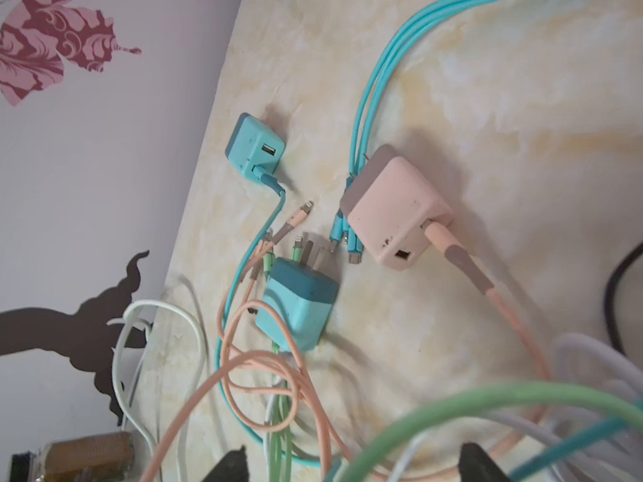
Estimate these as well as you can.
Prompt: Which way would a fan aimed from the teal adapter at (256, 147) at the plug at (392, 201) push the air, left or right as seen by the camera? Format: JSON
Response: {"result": "right"}

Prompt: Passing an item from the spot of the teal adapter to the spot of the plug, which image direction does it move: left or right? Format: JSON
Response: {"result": "right"}

